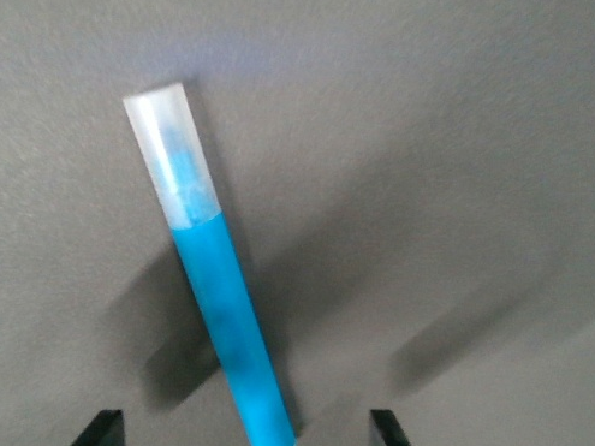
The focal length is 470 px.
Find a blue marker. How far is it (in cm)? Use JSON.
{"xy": [159, 113], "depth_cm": 11.9}
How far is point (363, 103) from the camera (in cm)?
12.5
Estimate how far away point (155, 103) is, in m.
0.118
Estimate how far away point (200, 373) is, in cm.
15.9
